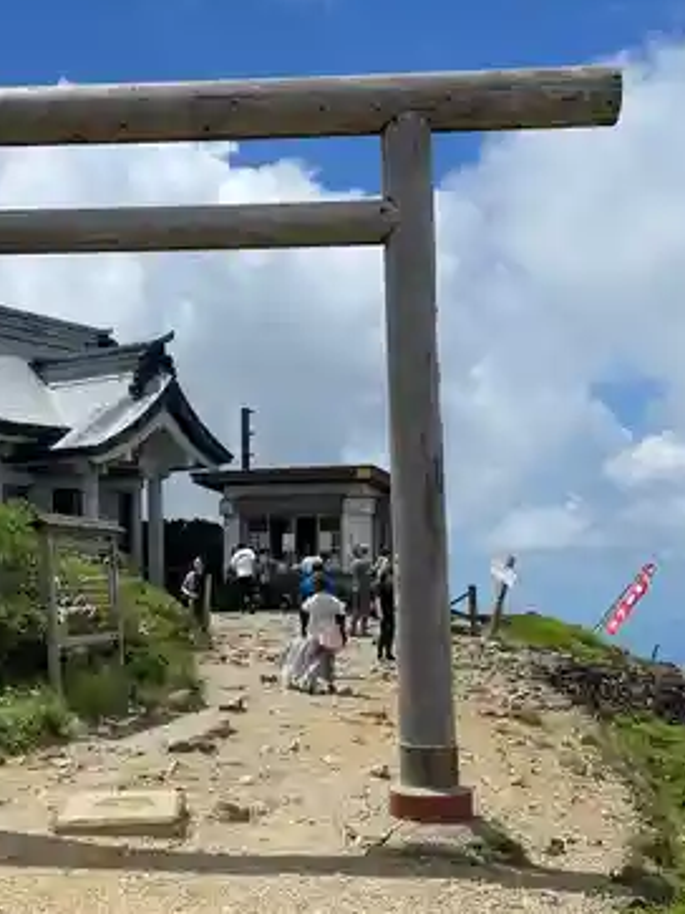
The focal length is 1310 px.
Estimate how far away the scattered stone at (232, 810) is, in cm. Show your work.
Edges: (212, 809), (253, 814)
Physical size ≈ 27.5 cm
Size in the image = sqrt((253 - 212)^2 + (814 - 809)^2) = 41 px
Depth = focal length * physical size / size in the image = 1310 * 27.5 / 41 = 878.7 cm
